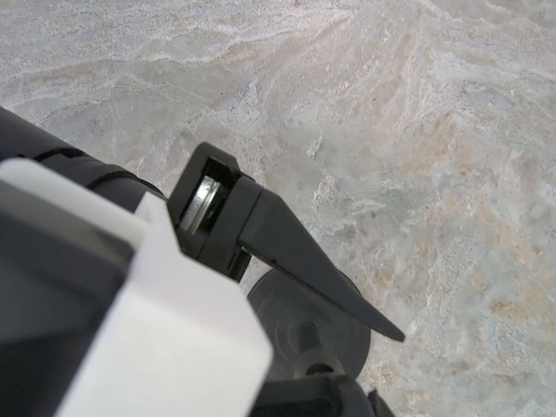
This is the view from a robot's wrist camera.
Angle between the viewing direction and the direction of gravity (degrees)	10 deg
